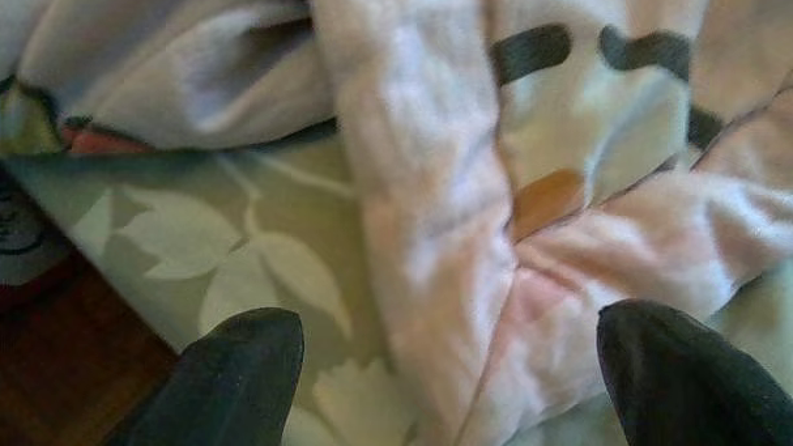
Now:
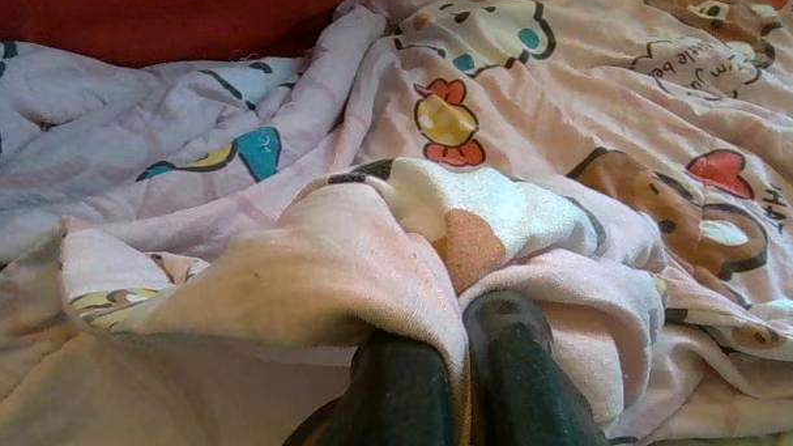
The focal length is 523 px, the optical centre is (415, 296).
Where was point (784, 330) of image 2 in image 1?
out of view
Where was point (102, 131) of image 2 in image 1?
out of view
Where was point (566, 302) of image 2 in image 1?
moved
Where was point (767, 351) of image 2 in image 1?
out of view
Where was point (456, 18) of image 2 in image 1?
out of view
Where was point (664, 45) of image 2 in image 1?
out of view
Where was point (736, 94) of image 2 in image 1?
out of view
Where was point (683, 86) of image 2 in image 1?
out of view
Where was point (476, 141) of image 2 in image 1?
out of view
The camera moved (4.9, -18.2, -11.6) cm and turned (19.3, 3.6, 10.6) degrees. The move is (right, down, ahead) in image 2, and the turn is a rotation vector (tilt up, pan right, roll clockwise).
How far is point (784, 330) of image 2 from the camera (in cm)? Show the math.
In image 1: out of view, so can't triangulate
Estimated depth ≈ 34.6 cm
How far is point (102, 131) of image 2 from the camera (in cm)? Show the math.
In image 1: out of view, so can't triangulate
Estimated depth ≈ 34.7 cm
